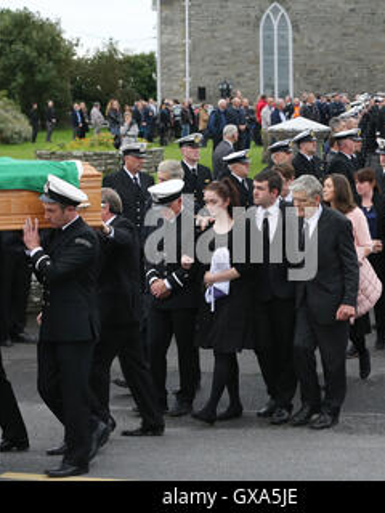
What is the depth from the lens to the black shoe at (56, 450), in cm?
823.4
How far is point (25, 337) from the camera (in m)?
12.883
